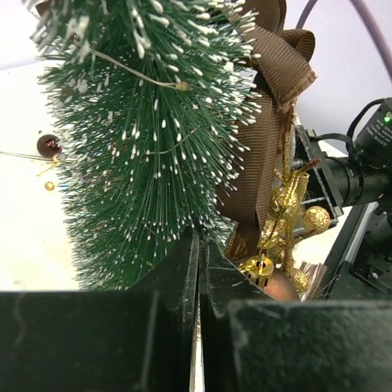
- Give the 3D distance separating the brown ribbon bow at (x=275, y=82) and the surface at (x=77, y=76). Tell me briefly.
- Estimated: 0.069 m.
- Give the 3D distance separating the surface at (x=385, y=149) and the surface at (x=325, y=295). Tell me briefly.
- Estimated: 0.248 m.
- Give the 3D distance separating the surface at (x=211, y=47) and the surface at (x=82, y=211). Tell me briefly.
- Estimated: 0.098 m.
- Give the 3D distance separating the surface at (x=264, y=155) and the surface at (x=364, y=93). Tell me briefly.
- Estimated: 0.754 m.
- What is the distance between the camera and the brown ribbon bow at (x=275, y=82)? Tell me briefly.
- About 0.112 m from the camera.
- Please tell me the depth of the surface at (x=325, y=295) as seen from the camera. Answer in a sentence.
- That's 0.470 m.
- What's the distance to the surface at (x=82, y=211) from the camera position? Tell me briefly.
- Roughly 0.154 m.
